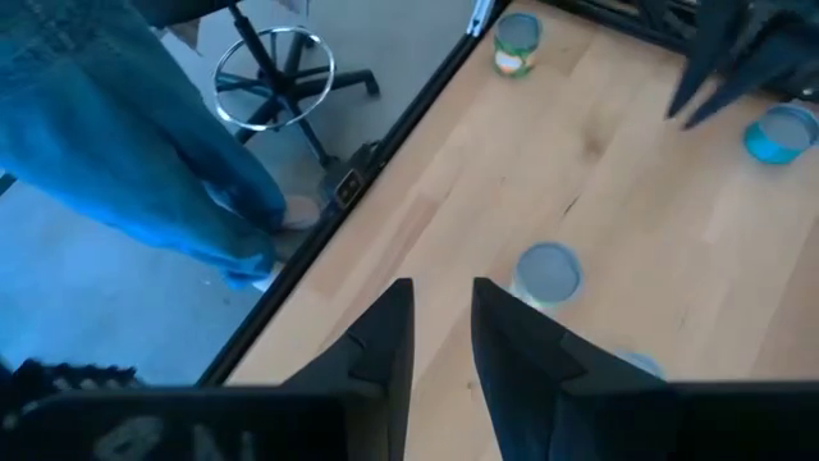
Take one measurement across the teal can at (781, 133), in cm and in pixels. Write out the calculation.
Real size ≈ 6.2 cm
Endpoints: (765, 113), (798, 155)
Apparent size = √((798 - 765)² + (155 - 113)²) = 53 px
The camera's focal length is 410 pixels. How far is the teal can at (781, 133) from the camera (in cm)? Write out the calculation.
Depth = focal length × real size / apparent size = 410 × 6.2 / 53 = 48.0 cm
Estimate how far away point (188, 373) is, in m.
1.282
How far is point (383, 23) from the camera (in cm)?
171.5
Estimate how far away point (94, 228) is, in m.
1.521
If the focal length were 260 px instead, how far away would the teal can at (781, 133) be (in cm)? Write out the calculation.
Depth = focal length × real size / apparent size = 260 × 6.2 / 53 = 30.4 cm
